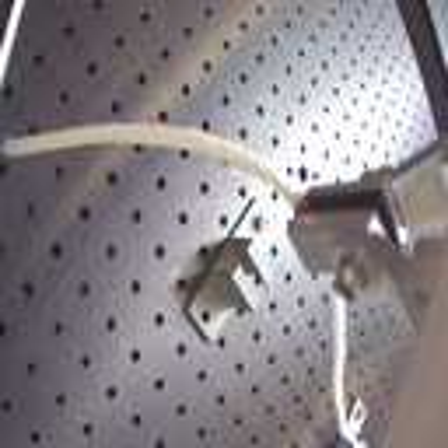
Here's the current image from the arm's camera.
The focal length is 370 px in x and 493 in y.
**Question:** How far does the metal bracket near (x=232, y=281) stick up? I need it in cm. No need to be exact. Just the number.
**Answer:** 3

